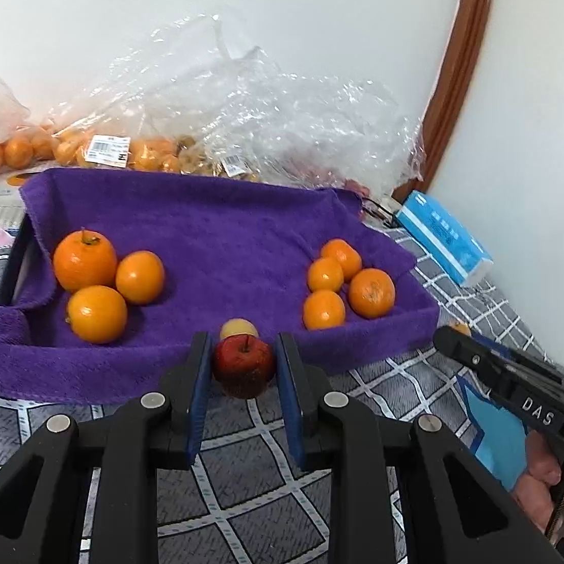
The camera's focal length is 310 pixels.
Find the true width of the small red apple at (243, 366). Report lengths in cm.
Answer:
About 2.2 cm across.
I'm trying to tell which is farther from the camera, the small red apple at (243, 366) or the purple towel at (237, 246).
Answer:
The purple towel, I'd say.
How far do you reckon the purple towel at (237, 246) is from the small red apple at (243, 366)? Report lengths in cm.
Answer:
~19.3 cm
